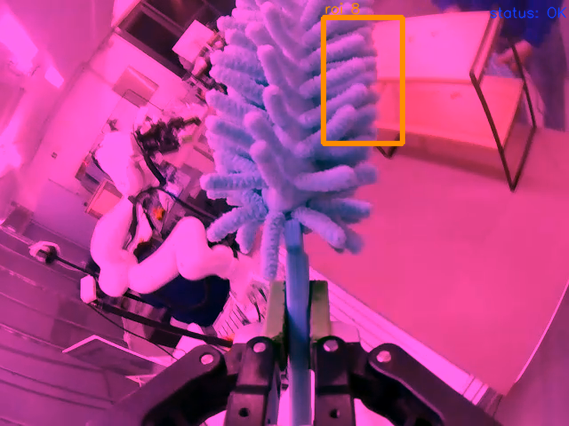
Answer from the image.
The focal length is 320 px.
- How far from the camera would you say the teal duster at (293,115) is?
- Looks like 11.2cm.
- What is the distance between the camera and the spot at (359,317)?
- 90.2cm.
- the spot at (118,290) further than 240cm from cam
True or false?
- False
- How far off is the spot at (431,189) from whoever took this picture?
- Depth: 76.3cm.
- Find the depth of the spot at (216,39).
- Maybe 445.7cm.
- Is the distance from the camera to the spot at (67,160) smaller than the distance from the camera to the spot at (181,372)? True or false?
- False
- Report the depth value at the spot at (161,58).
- 535.7cm, roughly.
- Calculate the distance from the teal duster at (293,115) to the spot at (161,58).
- Around 652.5cm, point to point.
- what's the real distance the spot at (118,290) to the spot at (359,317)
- Just about 84.0cm.
